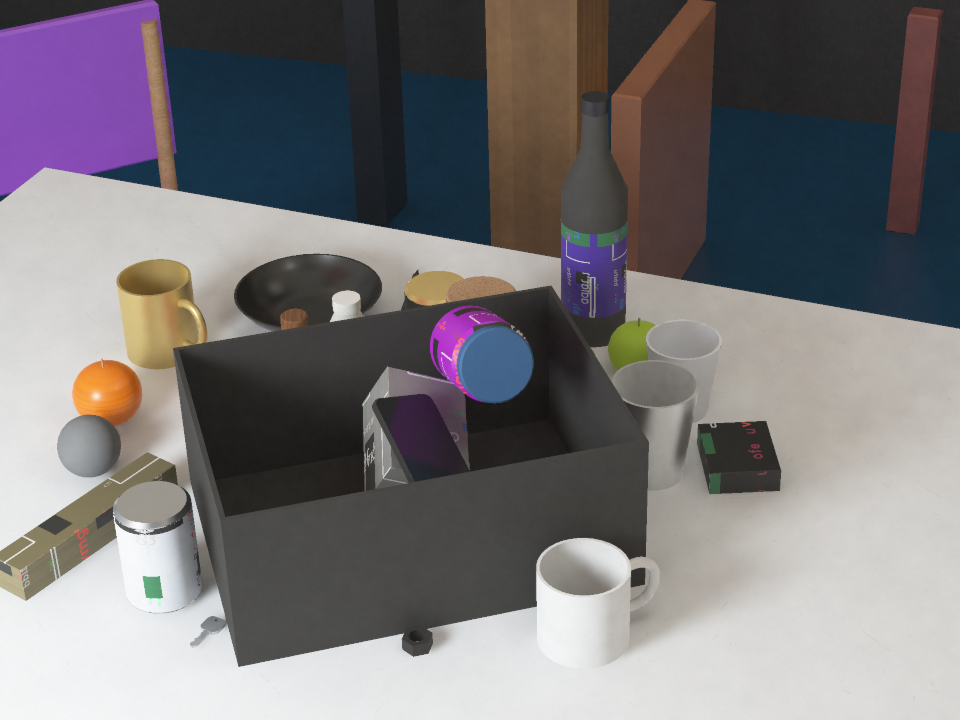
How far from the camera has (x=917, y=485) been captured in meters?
1.987

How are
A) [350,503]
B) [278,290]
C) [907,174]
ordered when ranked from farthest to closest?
[907,174] → [278,290] → [350,503]

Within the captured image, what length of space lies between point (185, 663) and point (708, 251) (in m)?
2.541

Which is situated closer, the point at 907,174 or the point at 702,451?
the point at 702,451

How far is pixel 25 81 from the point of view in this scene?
3143 mm

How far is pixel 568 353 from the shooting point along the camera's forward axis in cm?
197.6

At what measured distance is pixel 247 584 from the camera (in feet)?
5.675

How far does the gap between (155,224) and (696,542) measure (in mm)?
944

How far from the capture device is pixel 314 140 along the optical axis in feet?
15.275

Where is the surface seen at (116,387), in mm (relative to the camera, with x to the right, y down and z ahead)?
(-394, 30, 2074)

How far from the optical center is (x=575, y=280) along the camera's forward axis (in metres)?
2.188

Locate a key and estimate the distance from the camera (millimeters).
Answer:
(209, 628), 1819 millimeters

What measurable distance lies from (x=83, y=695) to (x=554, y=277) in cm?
86.8

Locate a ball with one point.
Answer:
(89,446)

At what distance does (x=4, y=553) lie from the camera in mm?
1867

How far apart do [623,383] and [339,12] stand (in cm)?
314.4

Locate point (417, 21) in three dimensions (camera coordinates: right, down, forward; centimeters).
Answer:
(-16.0, -86.6, 489.4)

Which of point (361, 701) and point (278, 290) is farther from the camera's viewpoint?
point (278, 290)

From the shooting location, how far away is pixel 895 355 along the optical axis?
2.197 meters
